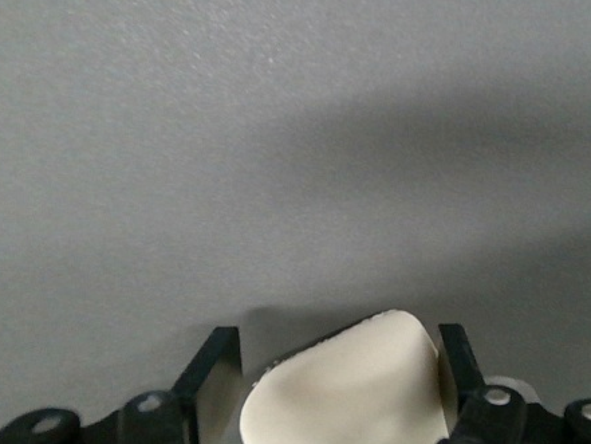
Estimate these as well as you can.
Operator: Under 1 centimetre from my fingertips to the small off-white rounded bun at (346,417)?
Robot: no
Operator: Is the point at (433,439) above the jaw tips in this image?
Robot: no
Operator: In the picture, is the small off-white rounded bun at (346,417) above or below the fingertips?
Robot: below
